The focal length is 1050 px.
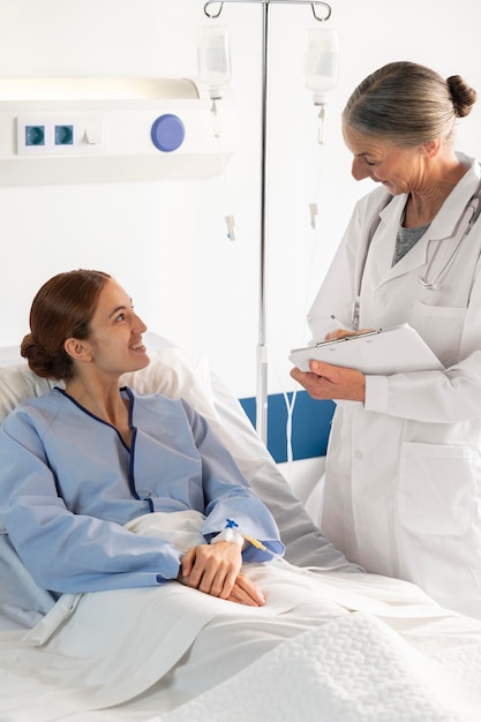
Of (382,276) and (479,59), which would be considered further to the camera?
(479,59)

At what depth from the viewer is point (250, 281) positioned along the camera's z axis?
3359 millimetres

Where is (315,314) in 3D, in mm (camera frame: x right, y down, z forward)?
(180, -112, 2529)

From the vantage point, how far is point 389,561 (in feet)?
7.61

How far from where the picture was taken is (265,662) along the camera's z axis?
1.67 meters

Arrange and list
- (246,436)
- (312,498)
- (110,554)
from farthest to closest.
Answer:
(312,498) → (246,436) → (110,554)

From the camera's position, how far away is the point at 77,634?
2020mm

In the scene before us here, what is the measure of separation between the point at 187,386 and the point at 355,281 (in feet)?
1.70

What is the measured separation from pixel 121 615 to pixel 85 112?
139 centimetres

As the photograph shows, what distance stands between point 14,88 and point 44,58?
152 millimetres

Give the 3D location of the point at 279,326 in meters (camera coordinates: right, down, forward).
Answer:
(0.13, -0.11, 3.46)

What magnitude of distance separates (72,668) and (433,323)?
3.29 feet

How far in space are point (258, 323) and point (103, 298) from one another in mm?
840

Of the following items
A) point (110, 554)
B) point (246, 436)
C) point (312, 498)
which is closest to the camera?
point (110, 554)

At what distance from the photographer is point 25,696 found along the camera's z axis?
71.5 inches

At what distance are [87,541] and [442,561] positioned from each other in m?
0.77

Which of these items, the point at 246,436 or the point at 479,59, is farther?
the point at 479,59

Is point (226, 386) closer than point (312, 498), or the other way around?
point (226, 386)

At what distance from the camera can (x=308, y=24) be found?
128 inches

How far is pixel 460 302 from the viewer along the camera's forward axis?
2.18 m

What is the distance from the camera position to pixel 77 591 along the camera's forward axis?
6.77 ft

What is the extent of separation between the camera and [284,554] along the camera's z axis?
2.41 metres

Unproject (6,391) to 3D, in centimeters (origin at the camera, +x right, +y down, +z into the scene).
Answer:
(-54, 7, 243)
